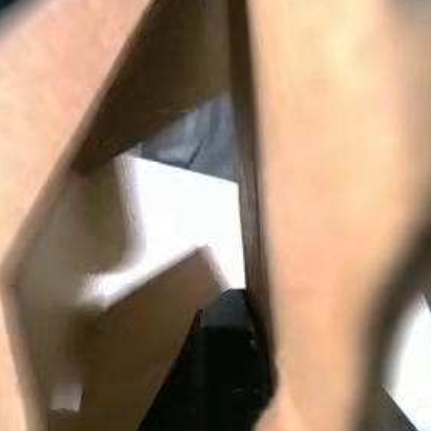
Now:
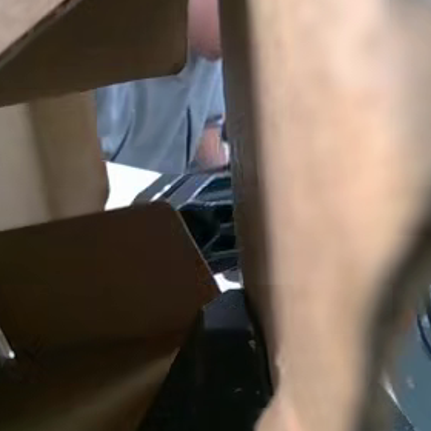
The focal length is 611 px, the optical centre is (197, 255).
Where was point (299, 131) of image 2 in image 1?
on the gripper
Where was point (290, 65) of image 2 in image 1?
on the gripper
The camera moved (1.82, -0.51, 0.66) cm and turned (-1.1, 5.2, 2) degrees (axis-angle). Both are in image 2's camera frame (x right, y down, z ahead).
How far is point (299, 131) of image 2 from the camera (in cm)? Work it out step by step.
In image 1: it moves with the camera, so can't triangulate
Depth by eye ≈ 6.2 cm
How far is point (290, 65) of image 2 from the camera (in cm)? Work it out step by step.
In image 1: it moves with the camera, so can't triangulate
Depth by eye ≈ 6.2 cm
